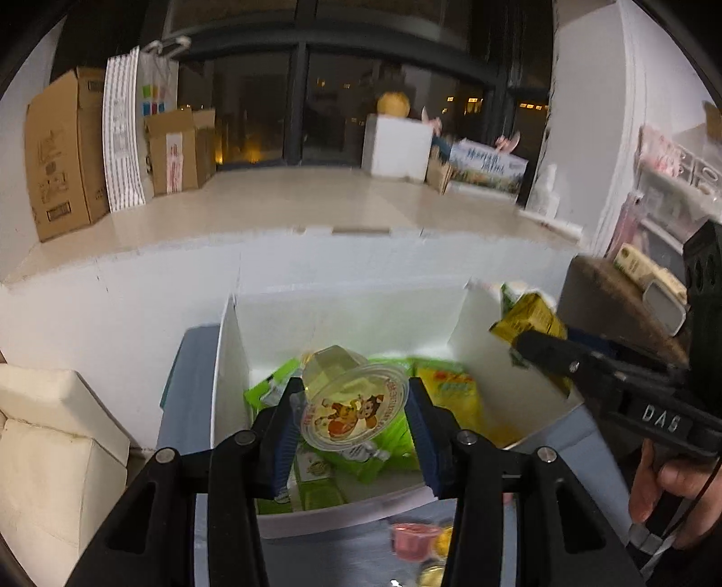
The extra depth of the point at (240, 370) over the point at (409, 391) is 147 millimeters.
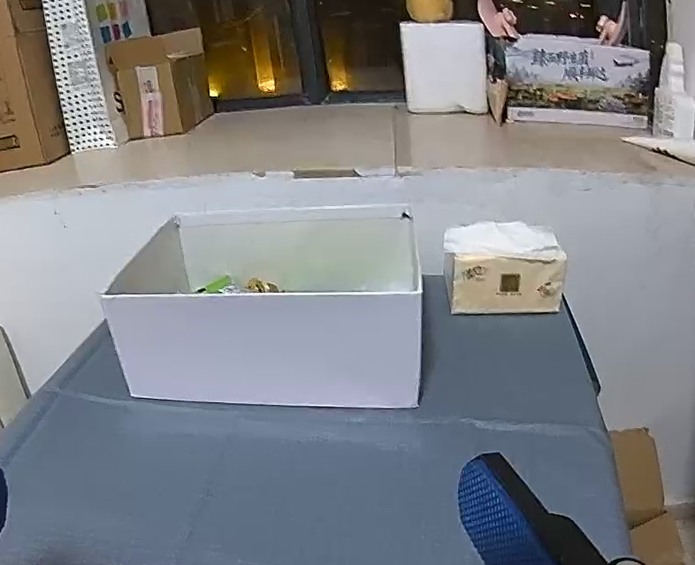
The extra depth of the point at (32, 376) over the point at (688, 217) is 274 millimeters.
